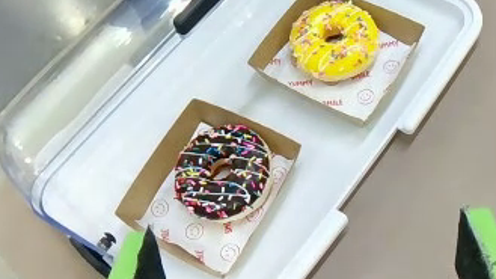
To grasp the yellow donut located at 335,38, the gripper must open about 0.091 m.
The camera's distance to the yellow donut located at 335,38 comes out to 0.584 m.
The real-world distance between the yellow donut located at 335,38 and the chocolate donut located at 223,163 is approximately 0.184 m.
